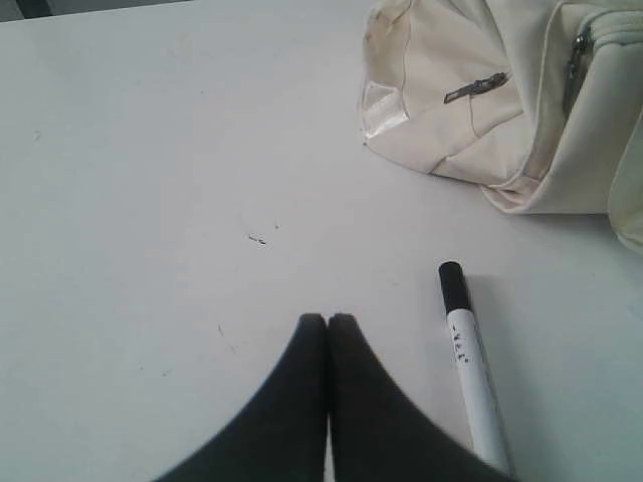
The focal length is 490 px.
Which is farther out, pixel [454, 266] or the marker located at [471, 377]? Pixel [454, 266].
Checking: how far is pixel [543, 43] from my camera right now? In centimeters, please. Around 22.7 centimeters.
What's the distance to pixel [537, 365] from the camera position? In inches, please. Around 9.2 inches.
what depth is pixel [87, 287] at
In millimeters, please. Around 302 millimeters.
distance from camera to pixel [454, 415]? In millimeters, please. Around 218 millimeters.
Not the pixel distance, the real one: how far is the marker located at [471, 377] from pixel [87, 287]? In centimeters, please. Around 22.5 centimeters.
